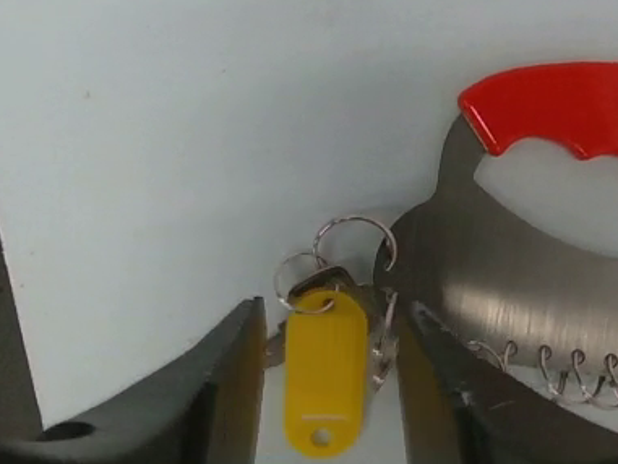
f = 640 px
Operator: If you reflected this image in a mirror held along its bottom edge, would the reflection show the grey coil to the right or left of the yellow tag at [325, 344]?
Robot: right
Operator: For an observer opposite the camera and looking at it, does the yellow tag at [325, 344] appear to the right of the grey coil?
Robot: yes
